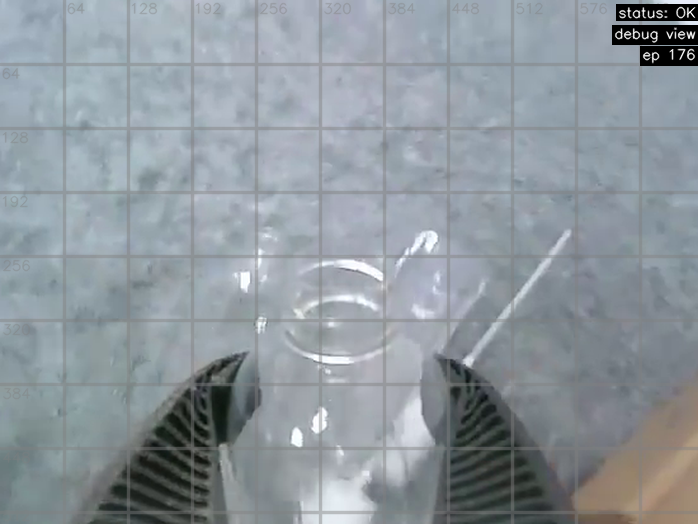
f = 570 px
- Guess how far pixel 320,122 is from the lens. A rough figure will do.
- Estimated at 295 mm.
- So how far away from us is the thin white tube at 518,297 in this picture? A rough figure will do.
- Looks like 271 mm.
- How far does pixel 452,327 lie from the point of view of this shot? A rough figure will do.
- Somewhere near 258 mm.
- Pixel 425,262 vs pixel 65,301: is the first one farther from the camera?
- Yes
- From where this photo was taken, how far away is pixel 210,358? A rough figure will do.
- 232 mm.
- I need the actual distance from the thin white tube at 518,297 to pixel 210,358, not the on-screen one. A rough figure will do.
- Estimated: 144 mm.
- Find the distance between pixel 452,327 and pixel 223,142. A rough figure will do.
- About 140 mm apart.
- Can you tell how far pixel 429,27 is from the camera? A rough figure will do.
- 341 mm from the camera.
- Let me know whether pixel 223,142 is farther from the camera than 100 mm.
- Yes
